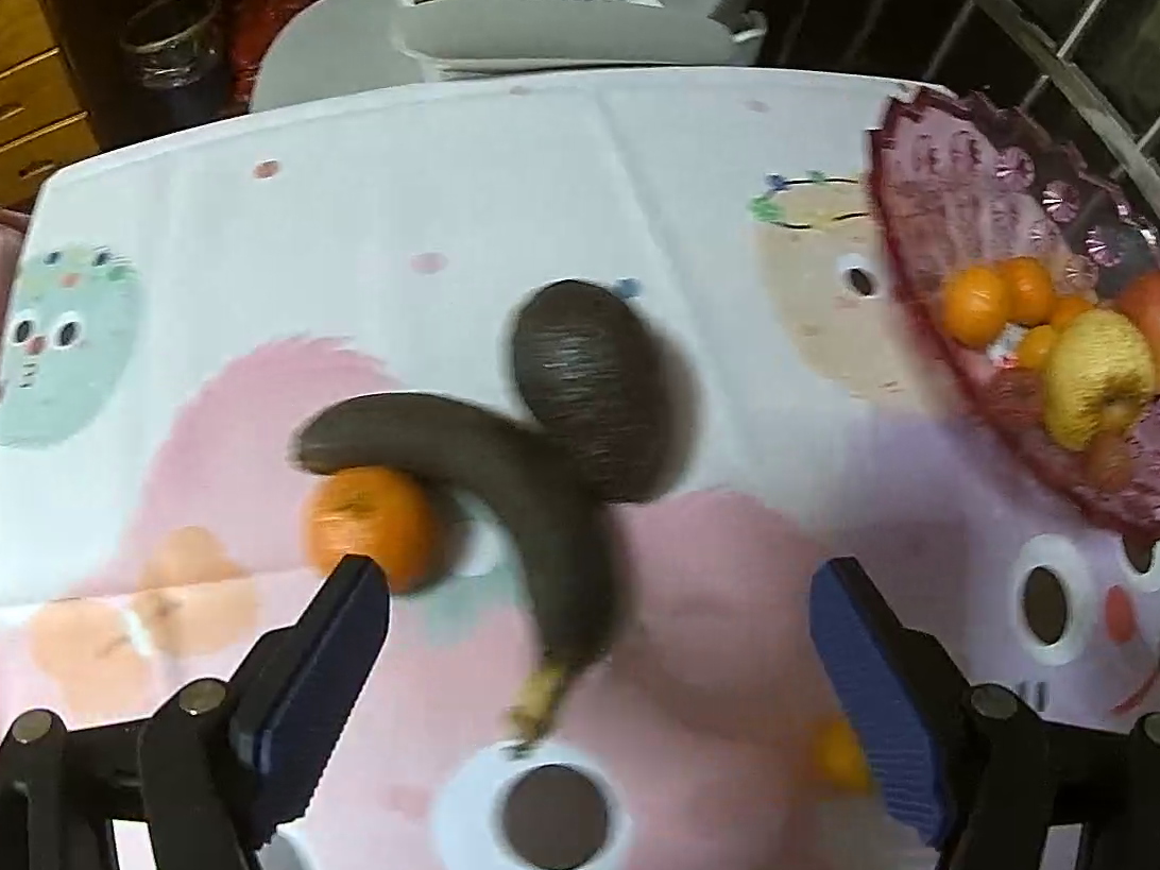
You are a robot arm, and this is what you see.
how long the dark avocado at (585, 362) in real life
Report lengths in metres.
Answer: Somewhere around 0.078 metres.
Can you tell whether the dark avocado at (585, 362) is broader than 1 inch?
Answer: Yes.
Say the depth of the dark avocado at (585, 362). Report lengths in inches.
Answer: Roughly 8.5 inches from the viewpoint.
